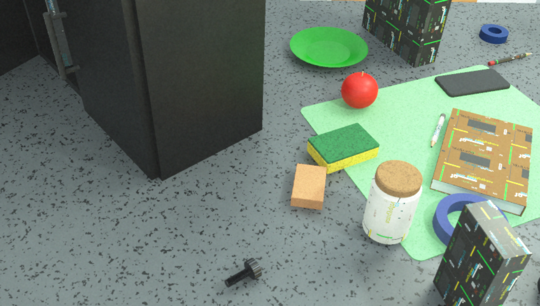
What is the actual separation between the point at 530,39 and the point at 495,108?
1.106ft

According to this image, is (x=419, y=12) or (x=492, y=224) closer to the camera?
(x=492, y=224)

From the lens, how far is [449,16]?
4.460ft

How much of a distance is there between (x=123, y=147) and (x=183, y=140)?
0.127 metres

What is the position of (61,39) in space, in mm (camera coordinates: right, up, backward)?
(-421, 228, -1058)

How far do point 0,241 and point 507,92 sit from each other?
3.256 feet

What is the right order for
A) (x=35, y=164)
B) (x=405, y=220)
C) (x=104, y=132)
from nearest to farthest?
(x=405, y=220) < (x=35, y=164) < (x=104, y=132)

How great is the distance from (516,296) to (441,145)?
0.317 m

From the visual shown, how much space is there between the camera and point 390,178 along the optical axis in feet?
2.402

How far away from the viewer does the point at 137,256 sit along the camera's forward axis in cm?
76.6

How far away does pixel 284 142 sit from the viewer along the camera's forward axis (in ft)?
3.170

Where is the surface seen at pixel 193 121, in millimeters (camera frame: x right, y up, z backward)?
(-124, 51, -855)

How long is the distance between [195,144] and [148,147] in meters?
0.087

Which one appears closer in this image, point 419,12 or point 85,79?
point 85,79

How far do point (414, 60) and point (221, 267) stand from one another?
670mm

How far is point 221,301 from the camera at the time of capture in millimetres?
715

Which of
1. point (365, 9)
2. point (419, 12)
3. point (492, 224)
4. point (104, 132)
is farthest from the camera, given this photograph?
point (365, 9)

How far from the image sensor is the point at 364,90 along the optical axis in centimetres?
99.9

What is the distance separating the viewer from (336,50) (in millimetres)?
1206

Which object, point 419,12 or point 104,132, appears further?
point 419,12

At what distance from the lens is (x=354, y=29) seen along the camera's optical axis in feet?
4.242

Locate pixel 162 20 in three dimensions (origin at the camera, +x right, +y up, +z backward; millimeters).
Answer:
(-146, 179, -708)

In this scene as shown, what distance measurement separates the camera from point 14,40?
108.8 cm
